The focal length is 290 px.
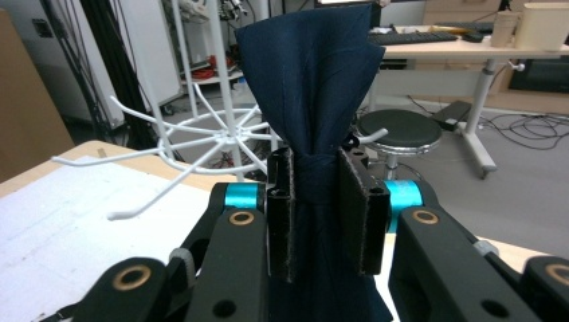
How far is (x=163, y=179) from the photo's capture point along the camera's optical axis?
1.700 ft

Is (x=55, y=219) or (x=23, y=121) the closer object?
(x=55, y=219)

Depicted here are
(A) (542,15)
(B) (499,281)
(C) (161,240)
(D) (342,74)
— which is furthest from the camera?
(A) (542,15)

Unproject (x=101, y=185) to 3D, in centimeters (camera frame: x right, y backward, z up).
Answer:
(-32.6, -51.7, -4.5)

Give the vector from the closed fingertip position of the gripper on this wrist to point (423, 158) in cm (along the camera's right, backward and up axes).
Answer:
(78.5, -154.6, 1.5)

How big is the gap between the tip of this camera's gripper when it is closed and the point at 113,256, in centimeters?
37.2

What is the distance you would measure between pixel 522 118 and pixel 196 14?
2.583 m

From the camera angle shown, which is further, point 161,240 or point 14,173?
point 14,173

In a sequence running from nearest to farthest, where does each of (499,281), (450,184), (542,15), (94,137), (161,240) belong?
(499,281) → (161,240) → (542,15) → (450,184) → (94,137)

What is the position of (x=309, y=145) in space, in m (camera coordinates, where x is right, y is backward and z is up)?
(0.009, -0.103, 0.005)

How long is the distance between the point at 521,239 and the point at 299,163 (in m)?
1.441

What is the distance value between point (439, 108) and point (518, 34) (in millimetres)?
1072

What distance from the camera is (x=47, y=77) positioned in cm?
192.2

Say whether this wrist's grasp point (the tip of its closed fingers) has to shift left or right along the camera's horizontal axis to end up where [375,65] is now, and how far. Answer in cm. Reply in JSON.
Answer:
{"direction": "right", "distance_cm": 2.2}

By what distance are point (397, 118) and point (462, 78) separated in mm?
733

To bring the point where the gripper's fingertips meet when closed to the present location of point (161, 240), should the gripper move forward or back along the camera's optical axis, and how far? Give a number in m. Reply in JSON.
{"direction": "forward", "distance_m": 0.284}

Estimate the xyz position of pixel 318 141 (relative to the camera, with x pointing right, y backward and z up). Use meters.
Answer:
(0.012, -0.101, 0.007)

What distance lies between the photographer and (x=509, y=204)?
1.314m

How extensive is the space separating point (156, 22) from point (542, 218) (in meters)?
2.541

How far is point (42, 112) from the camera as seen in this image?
1597 mm

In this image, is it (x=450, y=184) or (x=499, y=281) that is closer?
(x=499, y=281)

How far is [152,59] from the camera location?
2.152 meters

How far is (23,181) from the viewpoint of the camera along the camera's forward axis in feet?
1.845

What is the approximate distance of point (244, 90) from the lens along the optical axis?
8.690 ft

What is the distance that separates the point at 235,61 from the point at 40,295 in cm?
272.7

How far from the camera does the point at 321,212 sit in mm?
97

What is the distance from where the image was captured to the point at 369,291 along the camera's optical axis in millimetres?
96
